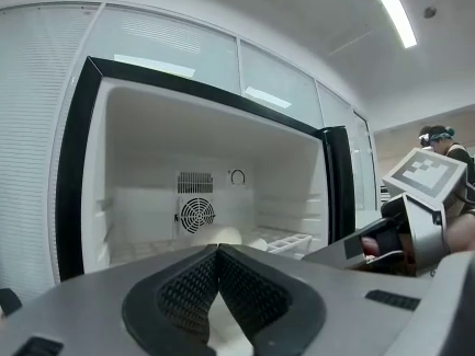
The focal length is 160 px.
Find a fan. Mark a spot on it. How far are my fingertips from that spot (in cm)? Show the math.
Where the fingertips would meet: at (230, 241), depth ≈ 11.0 cm
Fan: at (198, 213), depth ≈ 34.6 cm
Forward = object depth - fingertip depth = 34.6 - 11.0 = 23.6 cm
Right of the fingertips ≈ -5.3 cm
Down from the fingertips ≈ 4.9 cm
Total distance = sqrt(forward^2 + right^2 + down^2) = sqrt(23.6^2 + (-5.3)^2 + 4.9^2) = 24.7 cm
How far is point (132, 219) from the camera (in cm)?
28.2
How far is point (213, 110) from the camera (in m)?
0.175
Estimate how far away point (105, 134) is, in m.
0.132
